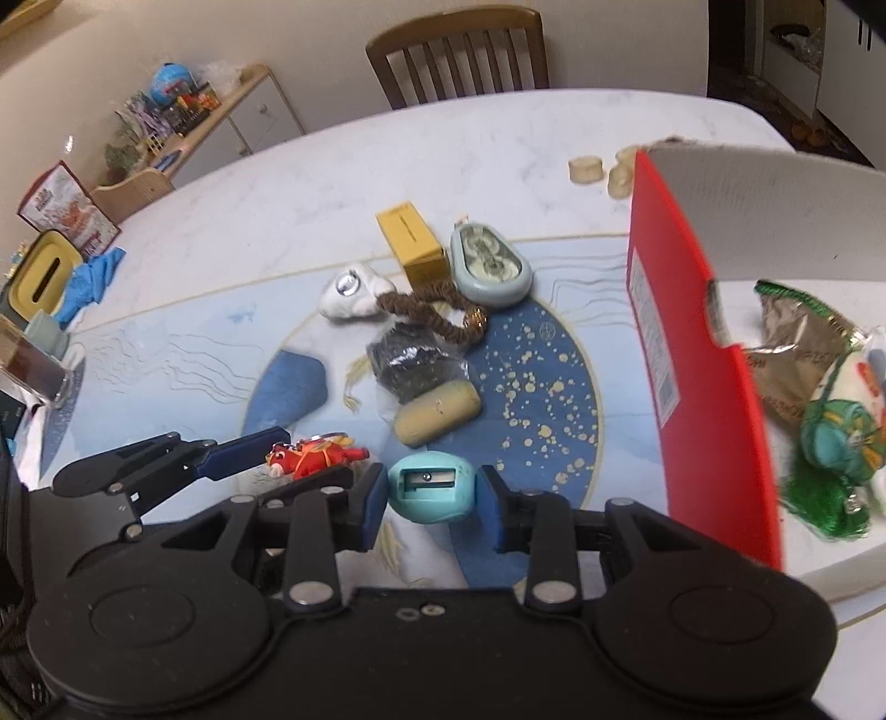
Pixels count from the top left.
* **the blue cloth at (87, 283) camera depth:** 50.5 cm.
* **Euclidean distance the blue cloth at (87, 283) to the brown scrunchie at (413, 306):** 64.6 cm.
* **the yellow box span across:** 3.1 cm.
